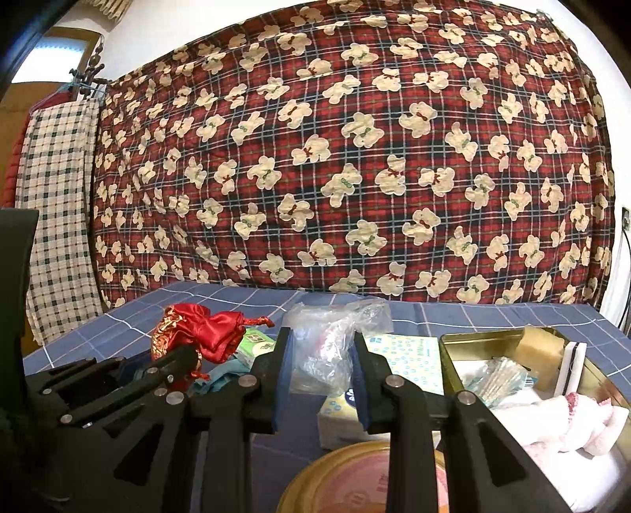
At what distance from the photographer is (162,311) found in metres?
0.410

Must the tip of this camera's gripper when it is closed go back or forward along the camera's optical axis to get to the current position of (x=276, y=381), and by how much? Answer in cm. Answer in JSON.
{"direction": "back", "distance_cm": 4.9}

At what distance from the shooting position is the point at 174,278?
640mm

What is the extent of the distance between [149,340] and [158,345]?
25.2 centimetres

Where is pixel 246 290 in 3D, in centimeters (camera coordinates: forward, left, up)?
(54.0, 16.6, -4.3)

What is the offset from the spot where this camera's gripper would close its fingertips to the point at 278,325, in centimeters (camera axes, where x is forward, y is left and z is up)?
(25.1, 6.6, -5.0)

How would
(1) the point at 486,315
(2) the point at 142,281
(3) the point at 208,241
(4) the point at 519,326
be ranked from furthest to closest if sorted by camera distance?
(2) the point at 142,281 > (3) the point at 208,241 > (1) the point at 486,315 > (4) the point at 519,326

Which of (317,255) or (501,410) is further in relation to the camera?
(317,255)

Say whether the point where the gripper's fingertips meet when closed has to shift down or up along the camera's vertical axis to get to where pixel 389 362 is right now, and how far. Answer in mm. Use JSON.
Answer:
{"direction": "down", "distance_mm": 44}

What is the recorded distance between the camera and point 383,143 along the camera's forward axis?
15.25 inches

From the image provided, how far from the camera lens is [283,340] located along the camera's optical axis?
107 millimetres

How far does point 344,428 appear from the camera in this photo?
148 millimetres

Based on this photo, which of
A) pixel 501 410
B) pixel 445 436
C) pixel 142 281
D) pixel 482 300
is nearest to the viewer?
pixel 445 436

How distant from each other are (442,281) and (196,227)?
57.1cm

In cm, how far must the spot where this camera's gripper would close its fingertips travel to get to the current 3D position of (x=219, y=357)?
6.2

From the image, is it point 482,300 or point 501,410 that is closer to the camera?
point 501,410

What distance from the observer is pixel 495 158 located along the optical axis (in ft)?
1.146

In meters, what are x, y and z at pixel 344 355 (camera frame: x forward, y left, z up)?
(0.118, -0.013, -0.043)

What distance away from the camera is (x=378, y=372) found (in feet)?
0.282

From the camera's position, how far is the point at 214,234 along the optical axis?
52.2cm

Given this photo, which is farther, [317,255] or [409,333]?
[317,255]

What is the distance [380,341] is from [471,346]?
122mm

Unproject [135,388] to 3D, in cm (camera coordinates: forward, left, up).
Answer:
(7.7, 8.4, -5.4)

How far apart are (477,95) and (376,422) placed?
55.9 centimetres

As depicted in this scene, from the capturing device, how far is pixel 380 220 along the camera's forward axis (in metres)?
0.439

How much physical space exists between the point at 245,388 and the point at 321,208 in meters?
0.412

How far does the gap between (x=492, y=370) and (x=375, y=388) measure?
194 mm
